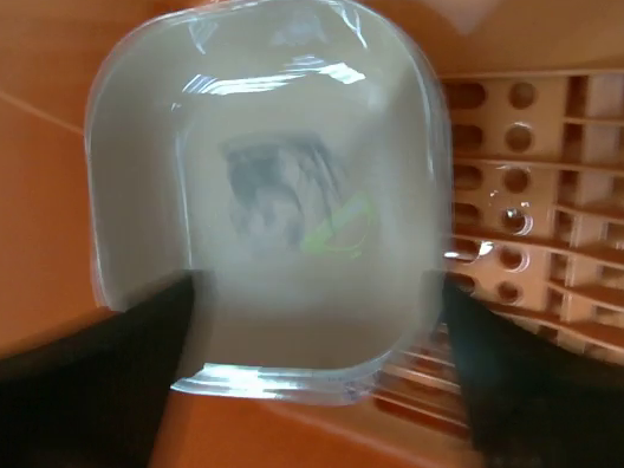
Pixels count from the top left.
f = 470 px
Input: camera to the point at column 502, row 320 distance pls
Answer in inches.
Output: 4 inches
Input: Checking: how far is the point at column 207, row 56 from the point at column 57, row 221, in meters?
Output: 0.10 meters
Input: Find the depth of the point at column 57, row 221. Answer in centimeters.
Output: 21 centimeters
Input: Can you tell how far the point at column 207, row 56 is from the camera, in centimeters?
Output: 18 centimeters
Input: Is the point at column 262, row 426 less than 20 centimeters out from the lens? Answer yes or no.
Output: no
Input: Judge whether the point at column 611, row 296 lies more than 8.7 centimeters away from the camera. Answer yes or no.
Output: yes
